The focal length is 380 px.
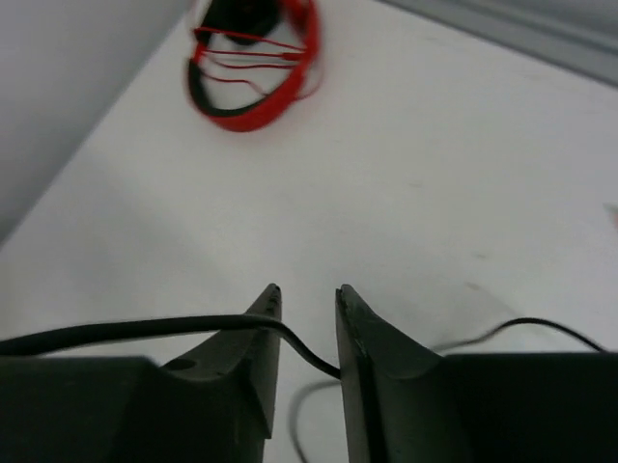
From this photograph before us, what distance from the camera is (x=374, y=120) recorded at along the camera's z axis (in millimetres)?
399

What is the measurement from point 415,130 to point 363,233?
4.58 inches

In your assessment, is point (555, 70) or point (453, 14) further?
point (453, 14)

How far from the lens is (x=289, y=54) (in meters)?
0.44

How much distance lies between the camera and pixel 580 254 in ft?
0.96

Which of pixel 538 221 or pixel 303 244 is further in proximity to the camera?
pixel 303 244

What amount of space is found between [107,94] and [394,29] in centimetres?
50.9

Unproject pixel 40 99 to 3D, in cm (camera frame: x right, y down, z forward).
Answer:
(-43.6, -21.4, 59.8)

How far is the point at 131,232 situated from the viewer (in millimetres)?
485

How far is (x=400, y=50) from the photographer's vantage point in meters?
0.41

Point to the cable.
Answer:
(126, 331)

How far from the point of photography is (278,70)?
46.7 cm

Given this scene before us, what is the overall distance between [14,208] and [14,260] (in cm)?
15.6

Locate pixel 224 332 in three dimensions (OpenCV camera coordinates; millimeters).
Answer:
(-22, 25, 95)

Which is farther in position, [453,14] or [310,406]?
[453,14]

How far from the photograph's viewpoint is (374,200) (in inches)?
14.65

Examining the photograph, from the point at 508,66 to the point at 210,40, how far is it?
1.173 feet

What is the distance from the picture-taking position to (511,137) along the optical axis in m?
0.34
